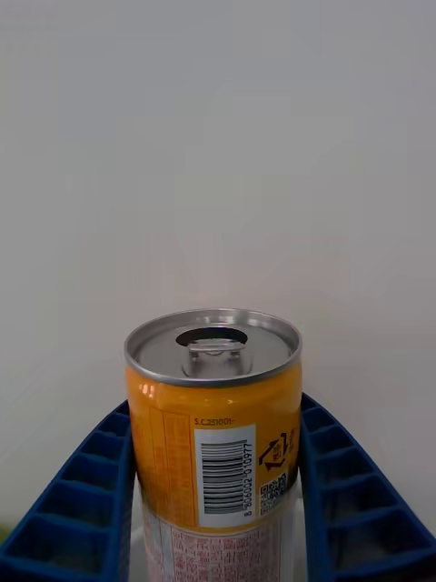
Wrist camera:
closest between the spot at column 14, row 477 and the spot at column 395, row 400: the spot at column 395, row 400
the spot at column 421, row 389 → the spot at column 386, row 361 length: 2.9 cm
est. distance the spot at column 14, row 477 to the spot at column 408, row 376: 28.0 cm
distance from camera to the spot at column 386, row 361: 20.5 cm
